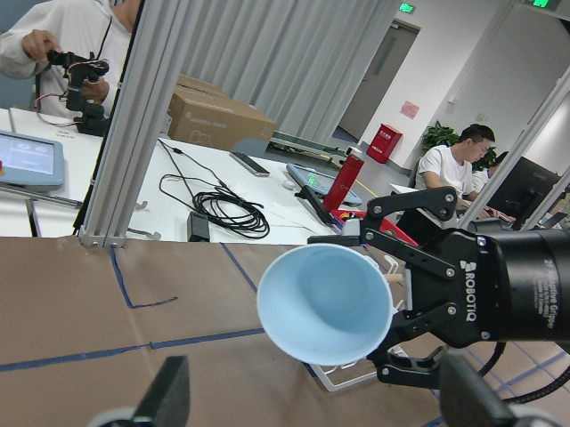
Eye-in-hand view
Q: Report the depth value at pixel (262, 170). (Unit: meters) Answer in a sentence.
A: Looking through the camera, pixel (262, 170) is about 1.556 m away.
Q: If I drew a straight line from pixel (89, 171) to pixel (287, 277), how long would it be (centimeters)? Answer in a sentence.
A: Pixel (89, 171) and pixel (287, 277) are 89.7 cm apart.
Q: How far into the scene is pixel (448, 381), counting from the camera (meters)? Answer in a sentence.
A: Pixel (448, 381) is at a depth of 0.139 m.
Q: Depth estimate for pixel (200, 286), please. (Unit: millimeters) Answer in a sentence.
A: Relative to the camera, pixel (200, 286) sits at a depth of 714 mm.
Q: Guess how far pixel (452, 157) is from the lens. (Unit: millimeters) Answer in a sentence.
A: From where the picture was taken, pixel (452, 157) is about 2799 mm away.
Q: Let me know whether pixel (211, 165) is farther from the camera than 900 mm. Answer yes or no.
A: Yes
